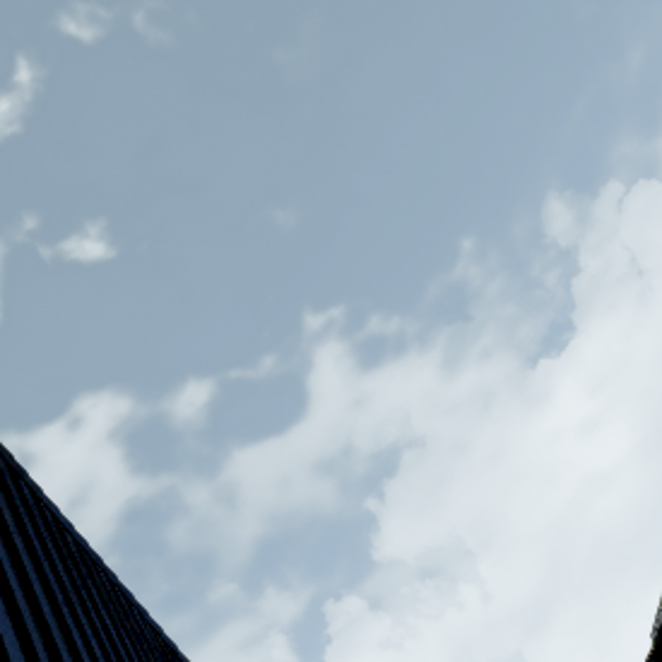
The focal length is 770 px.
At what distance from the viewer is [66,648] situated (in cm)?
314

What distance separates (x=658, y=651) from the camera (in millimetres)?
2541

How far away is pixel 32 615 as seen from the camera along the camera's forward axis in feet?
9.67

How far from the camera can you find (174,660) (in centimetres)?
623

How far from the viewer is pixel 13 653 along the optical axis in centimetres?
246
